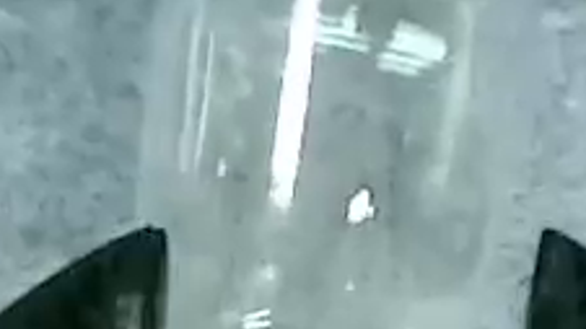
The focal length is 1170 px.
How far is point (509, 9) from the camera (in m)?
0.146
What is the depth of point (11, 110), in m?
0.155
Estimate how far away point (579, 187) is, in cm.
15.6
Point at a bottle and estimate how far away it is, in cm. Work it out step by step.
Pixel: (312, 128)
Opposite edges: (141, 191), (485, 219)
Apparent span = √((485 - 141)² + (219 - 191)²) = 345 px
Actual span ≈ 4.5 cm
Distance from the camera = focal length · actual span / apparent span = 1170 · 4.5 / 345 = 15.3 cm
